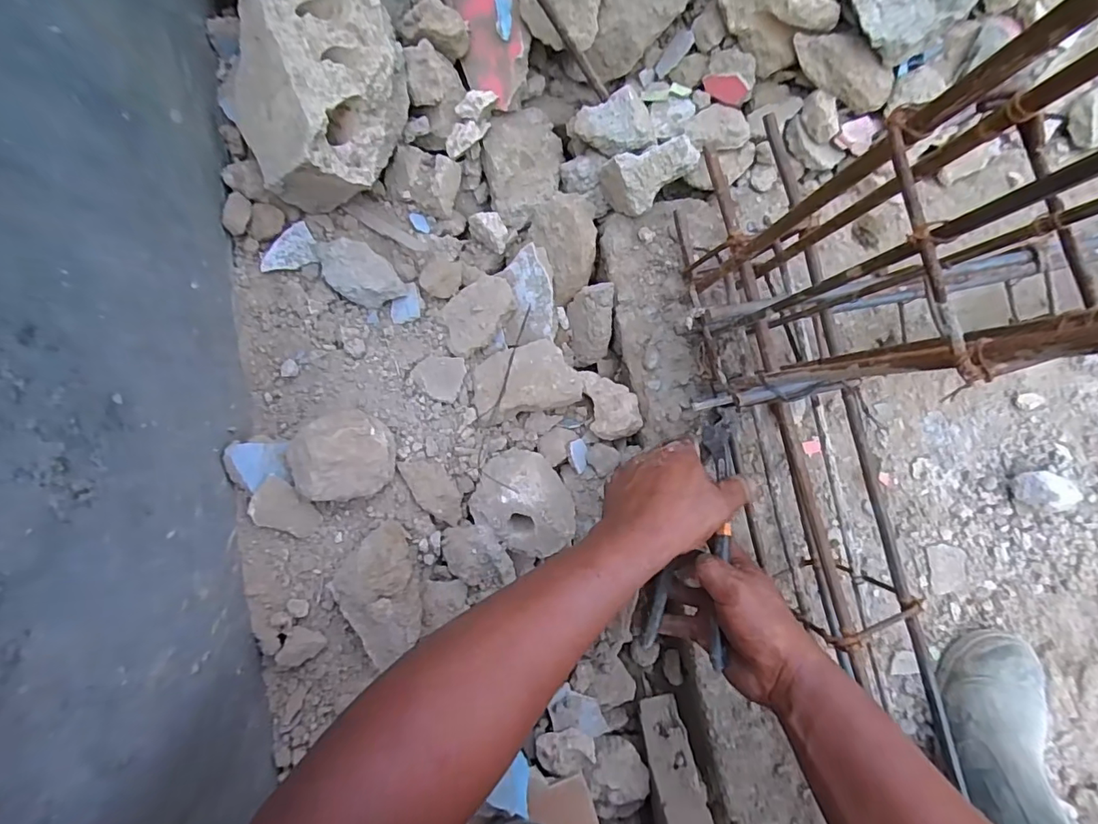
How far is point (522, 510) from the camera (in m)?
0.45
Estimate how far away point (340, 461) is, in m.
0.40
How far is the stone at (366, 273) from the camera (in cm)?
50.5
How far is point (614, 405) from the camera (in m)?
0.52
